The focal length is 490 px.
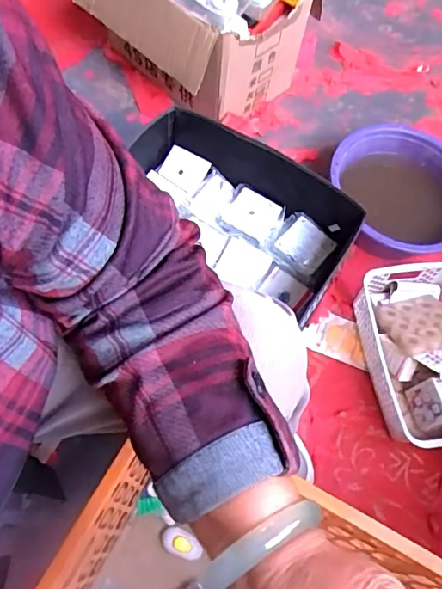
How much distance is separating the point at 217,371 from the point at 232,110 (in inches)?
34.48

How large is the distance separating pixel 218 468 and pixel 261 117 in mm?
998

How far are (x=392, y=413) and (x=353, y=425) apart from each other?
71 millimetres

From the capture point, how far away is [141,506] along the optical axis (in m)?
0.70

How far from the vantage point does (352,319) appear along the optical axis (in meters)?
0.92

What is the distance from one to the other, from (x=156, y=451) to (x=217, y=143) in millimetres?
708

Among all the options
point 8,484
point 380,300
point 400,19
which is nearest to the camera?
point 8,484

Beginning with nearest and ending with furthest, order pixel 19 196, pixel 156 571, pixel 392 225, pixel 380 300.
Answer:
pixel 19 196 → pixel 156 571 → pixel 380 300 → pixel 392 225

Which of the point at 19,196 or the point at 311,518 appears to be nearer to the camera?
the point at 19,196

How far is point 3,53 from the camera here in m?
0.19

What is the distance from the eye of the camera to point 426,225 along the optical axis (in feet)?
3.36

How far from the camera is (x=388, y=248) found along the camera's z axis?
0.93m

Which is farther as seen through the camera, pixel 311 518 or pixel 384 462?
pixel 384 462

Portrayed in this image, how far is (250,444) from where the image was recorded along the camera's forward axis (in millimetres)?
274

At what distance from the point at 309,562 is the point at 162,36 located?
37.27 inches

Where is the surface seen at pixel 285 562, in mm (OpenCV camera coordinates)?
(32, 130, 245)

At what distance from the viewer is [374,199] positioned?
3.478ft

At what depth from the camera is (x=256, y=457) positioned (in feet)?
0.89

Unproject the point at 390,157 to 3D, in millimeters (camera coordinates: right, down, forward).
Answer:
(364, -293, 1017)

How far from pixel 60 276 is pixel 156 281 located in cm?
6.5

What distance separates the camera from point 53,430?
0.45 m

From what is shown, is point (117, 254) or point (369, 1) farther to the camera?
point (369, 1)

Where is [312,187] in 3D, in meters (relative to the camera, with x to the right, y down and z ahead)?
(0.159, -0.185, 0.828)
